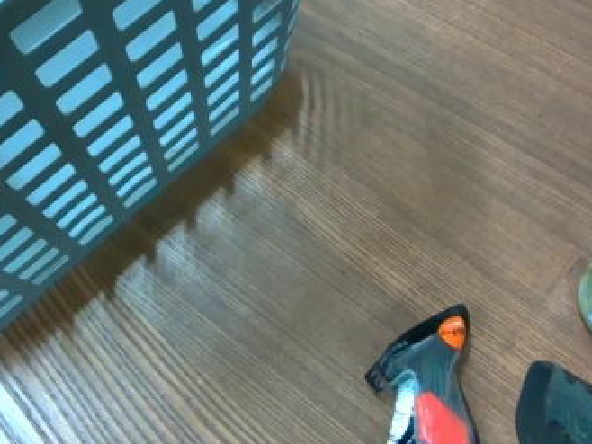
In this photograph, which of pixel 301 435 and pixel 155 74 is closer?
pixel 155 74

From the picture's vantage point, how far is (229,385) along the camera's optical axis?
0.374 meters

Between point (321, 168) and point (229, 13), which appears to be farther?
point (321, 168)

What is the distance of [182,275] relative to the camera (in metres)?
0.396

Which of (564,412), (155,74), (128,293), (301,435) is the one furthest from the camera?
(128,293)

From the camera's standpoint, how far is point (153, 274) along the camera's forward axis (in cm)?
39.6

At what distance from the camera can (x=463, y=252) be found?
0.408 m

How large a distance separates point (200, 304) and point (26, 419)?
133 millimetres

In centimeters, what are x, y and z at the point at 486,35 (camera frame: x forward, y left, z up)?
(46.8, -14.8, 14.7)

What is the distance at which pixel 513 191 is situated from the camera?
0.423m

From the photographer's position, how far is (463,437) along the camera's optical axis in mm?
347

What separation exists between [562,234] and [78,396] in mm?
337

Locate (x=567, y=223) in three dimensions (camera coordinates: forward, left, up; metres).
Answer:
(0.416, -0.181, 0.000)

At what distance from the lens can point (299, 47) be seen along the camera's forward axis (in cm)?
46.0

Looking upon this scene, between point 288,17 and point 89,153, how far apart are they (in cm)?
14.4

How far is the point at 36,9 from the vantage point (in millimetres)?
158

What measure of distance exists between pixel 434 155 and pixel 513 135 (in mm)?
60

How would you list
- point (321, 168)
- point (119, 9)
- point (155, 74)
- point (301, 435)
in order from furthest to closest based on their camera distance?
point (321, 168), point (301, 435), point (155, 74), point (119, 9)

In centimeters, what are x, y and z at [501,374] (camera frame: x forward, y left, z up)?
(38.2, -12.5, -9.4)

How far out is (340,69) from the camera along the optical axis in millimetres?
455

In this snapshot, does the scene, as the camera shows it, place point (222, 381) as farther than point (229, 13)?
Yes

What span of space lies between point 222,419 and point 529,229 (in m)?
0.240

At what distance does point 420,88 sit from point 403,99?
1.6 cm
